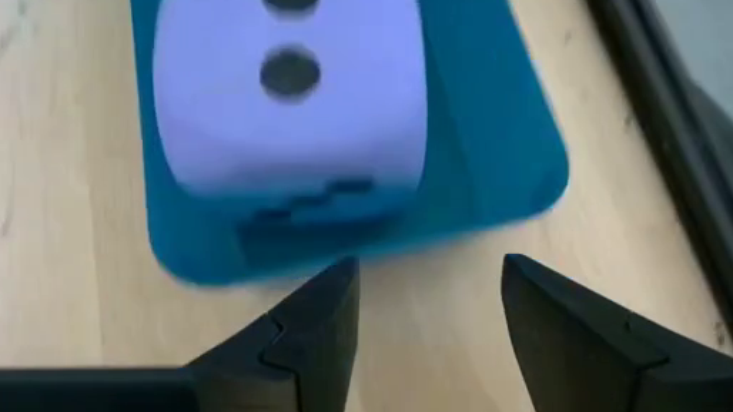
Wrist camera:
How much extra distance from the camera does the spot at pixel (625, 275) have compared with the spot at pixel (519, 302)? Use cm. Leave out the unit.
10.1
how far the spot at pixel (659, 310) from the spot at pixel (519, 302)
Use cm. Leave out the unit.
13.6
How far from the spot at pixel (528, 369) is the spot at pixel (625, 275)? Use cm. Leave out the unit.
13.0
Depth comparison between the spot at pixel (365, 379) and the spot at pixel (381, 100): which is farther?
spot at pixel (365, 379)
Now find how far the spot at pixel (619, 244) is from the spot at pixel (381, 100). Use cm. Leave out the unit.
13.6
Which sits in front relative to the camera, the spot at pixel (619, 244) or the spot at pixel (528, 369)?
spot at pixel (528, 369)
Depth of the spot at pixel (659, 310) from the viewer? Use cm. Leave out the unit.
18.8
